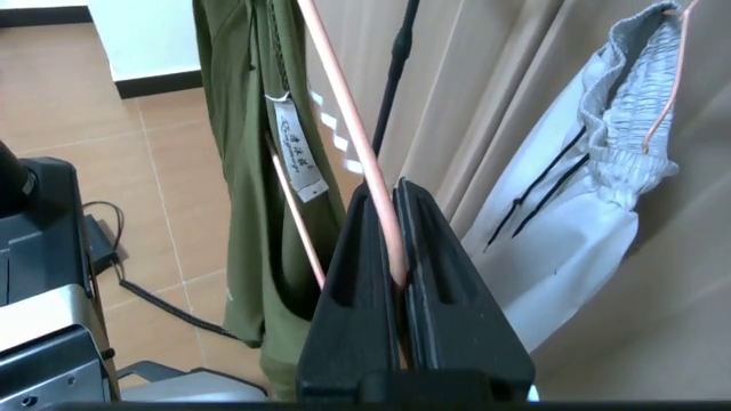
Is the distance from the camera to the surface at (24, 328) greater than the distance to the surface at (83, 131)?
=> No.
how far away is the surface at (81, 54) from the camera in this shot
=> 183 centimeters.
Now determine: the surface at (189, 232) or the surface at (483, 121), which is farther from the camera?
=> The surface at (189, 232).
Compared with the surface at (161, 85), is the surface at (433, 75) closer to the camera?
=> Yes.
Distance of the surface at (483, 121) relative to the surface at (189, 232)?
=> 101 centimeters.
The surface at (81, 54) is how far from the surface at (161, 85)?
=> 52 centimeters.
